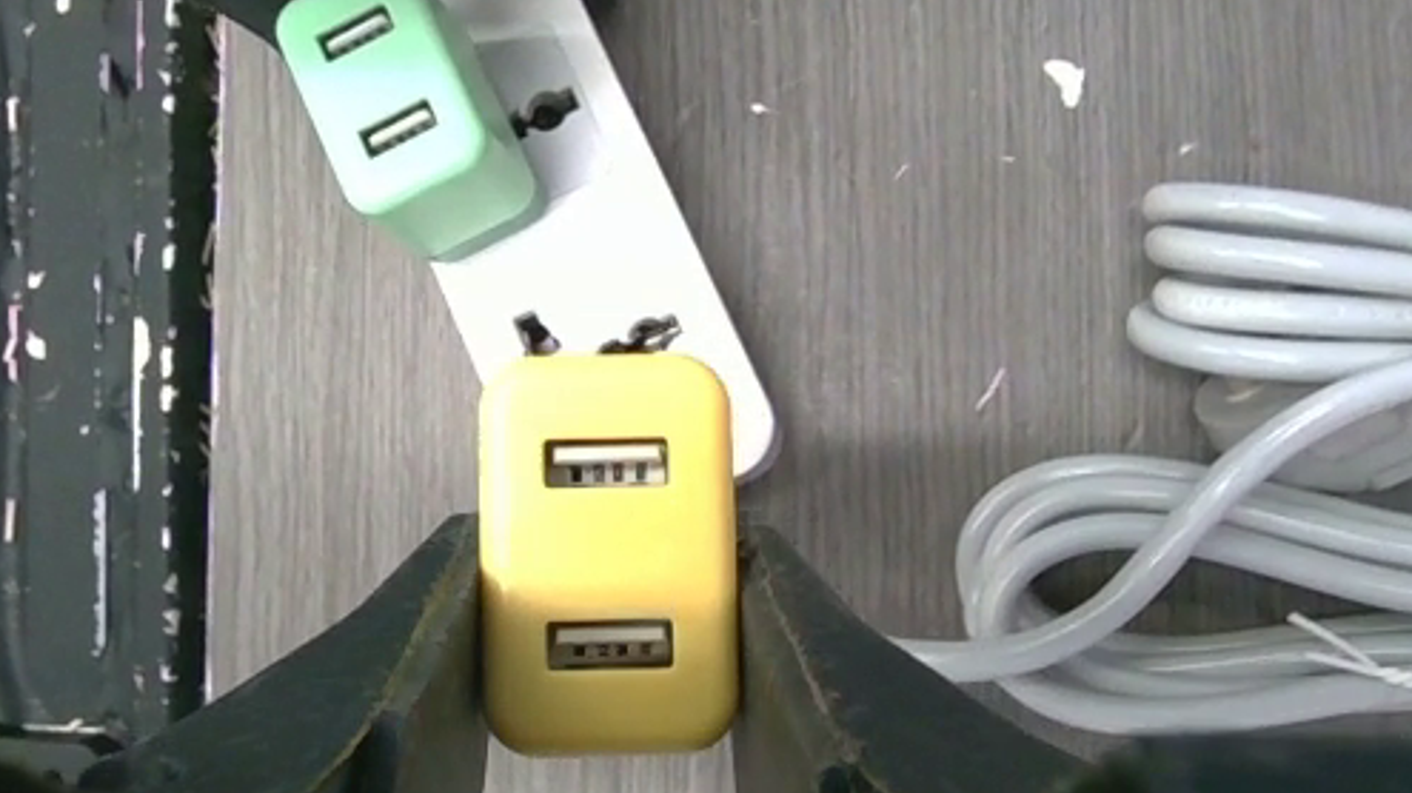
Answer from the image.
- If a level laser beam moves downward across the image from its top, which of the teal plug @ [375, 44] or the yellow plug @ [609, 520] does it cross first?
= the teal plug
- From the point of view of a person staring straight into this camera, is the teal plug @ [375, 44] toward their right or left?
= right
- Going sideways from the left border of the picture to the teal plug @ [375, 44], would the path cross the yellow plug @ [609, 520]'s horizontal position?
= no
